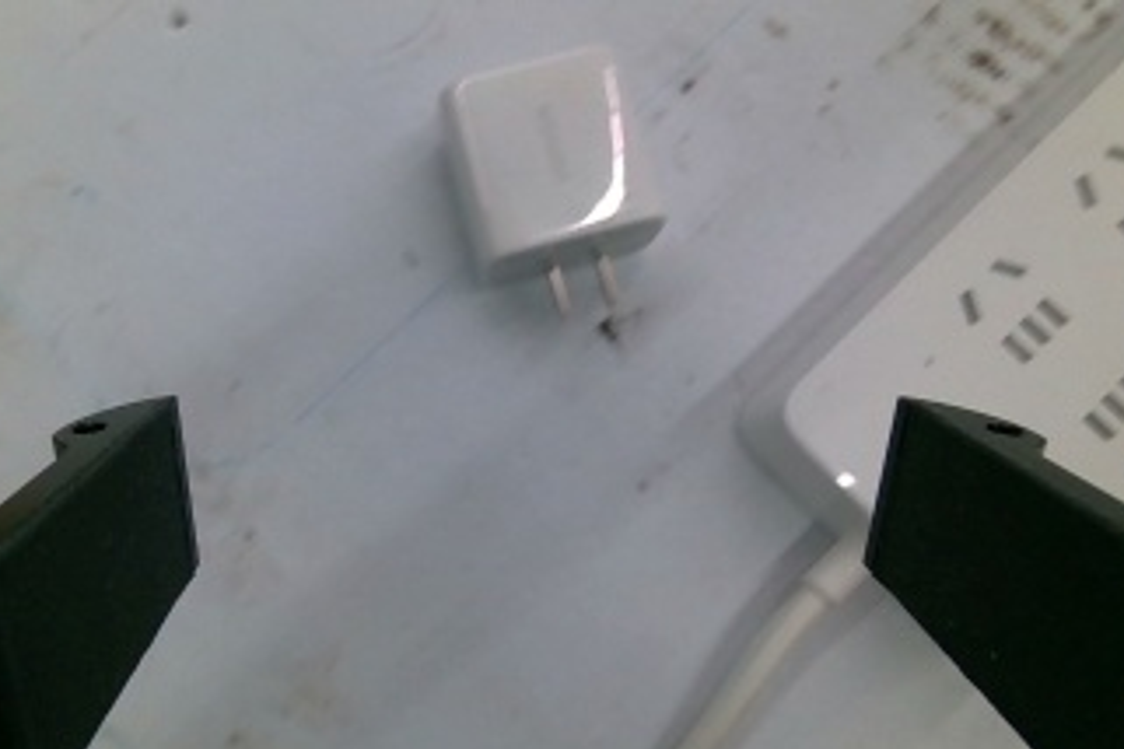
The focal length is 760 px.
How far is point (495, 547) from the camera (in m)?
0.201
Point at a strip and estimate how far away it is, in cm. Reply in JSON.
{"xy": [1052, 330], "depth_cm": 17.8}
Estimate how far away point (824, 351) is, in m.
0.178
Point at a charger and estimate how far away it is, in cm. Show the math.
Position in the image: (554, 162)
Endpoints: (467, 226), (654, 178)
Span in pixels = sqrt((654 - 467)^2 + (226 - 178)^2) = 193 px
True span: about 4.8 cm
Distance = focal length * true span / span in pixels = 760 * 4.8 / 193 = 18.9 cm
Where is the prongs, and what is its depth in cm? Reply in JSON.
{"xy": [604, 281], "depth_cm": 21.0}
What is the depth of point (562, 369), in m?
0.207
